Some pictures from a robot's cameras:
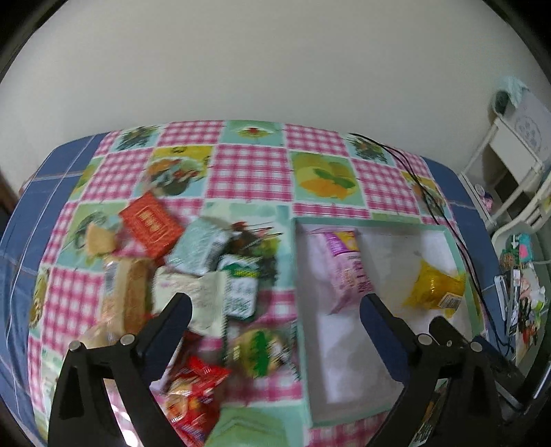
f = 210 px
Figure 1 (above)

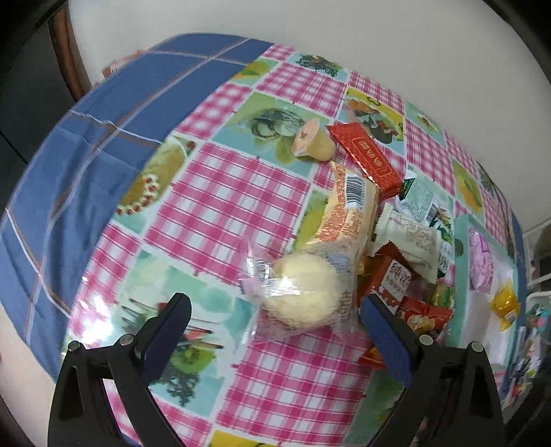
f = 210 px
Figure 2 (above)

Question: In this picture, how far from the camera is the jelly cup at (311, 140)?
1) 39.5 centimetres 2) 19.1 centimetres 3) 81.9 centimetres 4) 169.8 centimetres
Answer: 2) 19.1 centimetres

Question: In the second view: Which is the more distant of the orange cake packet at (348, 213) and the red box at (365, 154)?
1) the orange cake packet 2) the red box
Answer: 2) the red box

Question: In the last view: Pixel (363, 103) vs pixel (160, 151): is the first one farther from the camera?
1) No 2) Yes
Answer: 2) Yes

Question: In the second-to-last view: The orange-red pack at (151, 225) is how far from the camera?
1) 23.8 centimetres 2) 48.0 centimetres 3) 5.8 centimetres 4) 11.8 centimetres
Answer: 1) 23.8 centimetres

